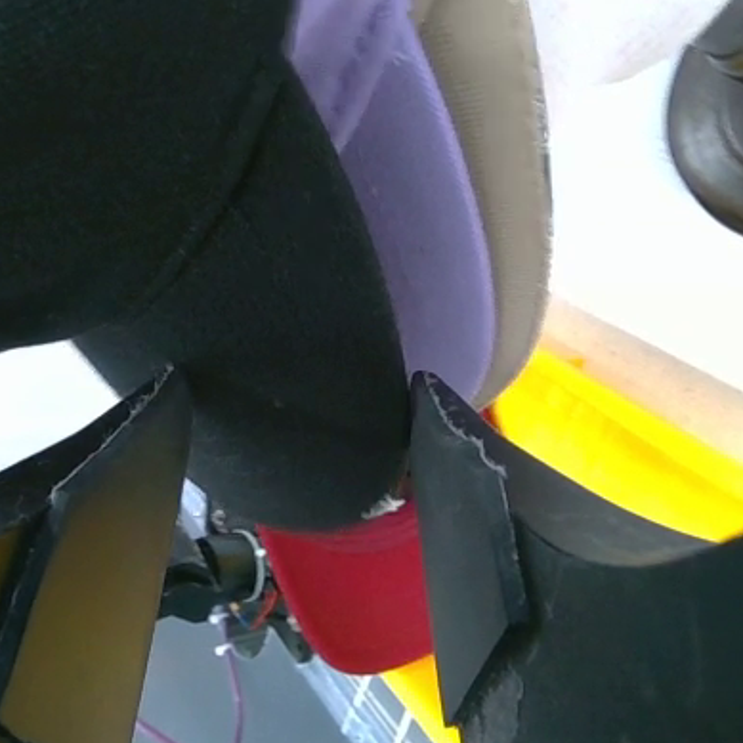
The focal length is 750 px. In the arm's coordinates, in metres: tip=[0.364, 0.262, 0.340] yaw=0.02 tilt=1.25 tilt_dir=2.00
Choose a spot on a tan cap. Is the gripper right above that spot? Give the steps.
Tan cap: pixel (482, 104)
Spot straight below the gripper: (299, 389)
Gap right in the image ≈ 0.054 m
Gap up in the image ≈ 0.039 m
Image right, in the arm's axes = (cos(yaw), sin(yaw)) = (cos(0.02), sin(0.02)) = (1.000, 0.020)
Image up, in the arm's axes = (-sin(yaw), cos(yaw)) = (-0.020, 1.000)
Move = gap right · image right + gap up · image up = 0.054 · (1.000, 0.020) + 0.039 · (-0.020, 1.000) = (0.053, 0.040) m
New position = tip + move = (0.364, 0.262) + (0.053, 0.040) = (0.417, 0.302) m
Distance to move = √(0.053² + 0.040²) = 0.066 m
Lined up (within 0.02 m)? 0.066 ≥ 0.02, so no
